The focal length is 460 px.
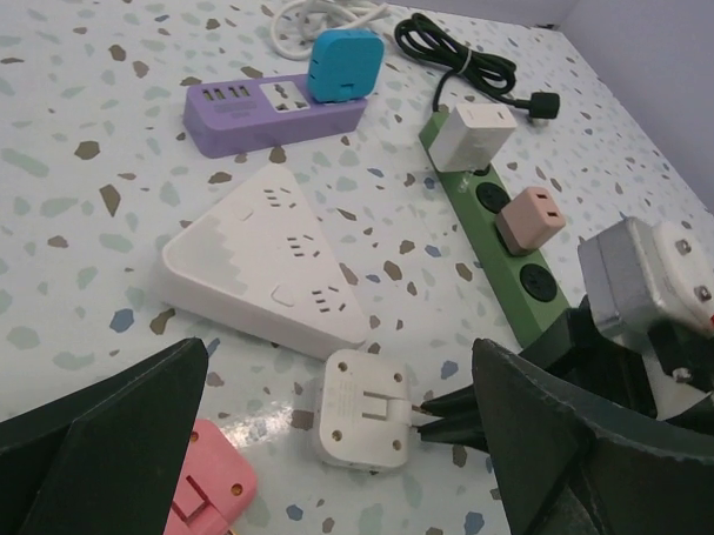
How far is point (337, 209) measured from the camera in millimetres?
381

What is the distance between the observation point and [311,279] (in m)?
0.295

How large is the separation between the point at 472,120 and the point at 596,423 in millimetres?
334

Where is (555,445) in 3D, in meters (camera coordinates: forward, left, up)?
(0.085, -0.037, -0.033)

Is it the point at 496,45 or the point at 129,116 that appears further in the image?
the point at 496,45

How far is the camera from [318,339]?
282 millimetres

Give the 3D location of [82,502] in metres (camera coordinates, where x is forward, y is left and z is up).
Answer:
(0.082, 0.049, -0.042)

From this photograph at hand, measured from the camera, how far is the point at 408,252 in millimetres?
387

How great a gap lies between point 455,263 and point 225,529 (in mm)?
267

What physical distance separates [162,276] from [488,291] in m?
0.266

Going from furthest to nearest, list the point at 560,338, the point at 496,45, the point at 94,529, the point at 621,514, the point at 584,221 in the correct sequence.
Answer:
the point at 496,45
the point at 584,221
the point at 560,338
the point at 94,529
the point at 621,514

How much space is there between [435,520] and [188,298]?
20.0 cm

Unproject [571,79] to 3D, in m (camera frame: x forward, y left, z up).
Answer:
(0.704, -0.332, 0.292)

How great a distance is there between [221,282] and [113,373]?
0.079 m

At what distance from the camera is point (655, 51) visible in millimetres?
706

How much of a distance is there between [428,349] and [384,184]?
0.161 meters

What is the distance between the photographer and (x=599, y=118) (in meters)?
0.669

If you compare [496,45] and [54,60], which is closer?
[54,60]

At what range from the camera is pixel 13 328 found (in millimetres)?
249

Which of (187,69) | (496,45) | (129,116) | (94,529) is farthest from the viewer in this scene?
(496,45)

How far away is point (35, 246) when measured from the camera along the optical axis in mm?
276

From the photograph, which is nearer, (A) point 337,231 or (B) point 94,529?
(B) point 94,529

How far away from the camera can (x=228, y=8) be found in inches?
18.48
